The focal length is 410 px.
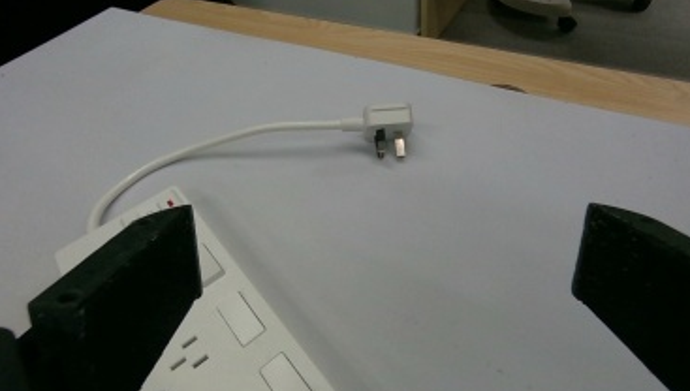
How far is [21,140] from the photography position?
38.3 cm

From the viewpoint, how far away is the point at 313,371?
0.618ft

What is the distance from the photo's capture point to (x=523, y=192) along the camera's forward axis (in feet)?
0.901

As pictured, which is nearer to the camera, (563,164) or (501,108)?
(563,164)

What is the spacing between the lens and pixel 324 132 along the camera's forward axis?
340mm

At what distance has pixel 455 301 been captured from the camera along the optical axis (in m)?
0.228

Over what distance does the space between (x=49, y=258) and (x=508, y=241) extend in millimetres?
306

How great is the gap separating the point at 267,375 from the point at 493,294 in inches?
5.04

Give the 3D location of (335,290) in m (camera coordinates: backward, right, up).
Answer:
(-0.242, -0.005, -0.056)

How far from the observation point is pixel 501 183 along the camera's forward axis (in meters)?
0.282

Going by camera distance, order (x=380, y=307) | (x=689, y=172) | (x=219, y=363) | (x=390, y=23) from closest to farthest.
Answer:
(x=219, y=363)
(x=380, y=307)
(x=689, y=172)
(x=390, y=23)

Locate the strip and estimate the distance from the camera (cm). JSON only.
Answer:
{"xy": [209, 348], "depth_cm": 20.1}

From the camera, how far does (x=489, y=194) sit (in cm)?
27.6

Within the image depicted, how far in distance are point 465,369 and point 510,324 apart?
36 millimetres

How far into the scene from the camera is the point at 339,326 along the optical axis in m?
0.227

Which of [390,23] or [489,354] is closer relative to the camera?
[489,354]

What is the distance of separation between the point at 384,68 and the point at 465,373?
28.5 cm

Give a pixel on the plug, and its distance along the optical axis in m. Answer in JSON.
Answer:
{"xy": [384, 123], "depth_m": 0.293}

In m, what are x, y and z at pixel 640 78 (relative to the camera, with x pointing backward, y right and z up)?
(-0.372, 0.274, 0.109)
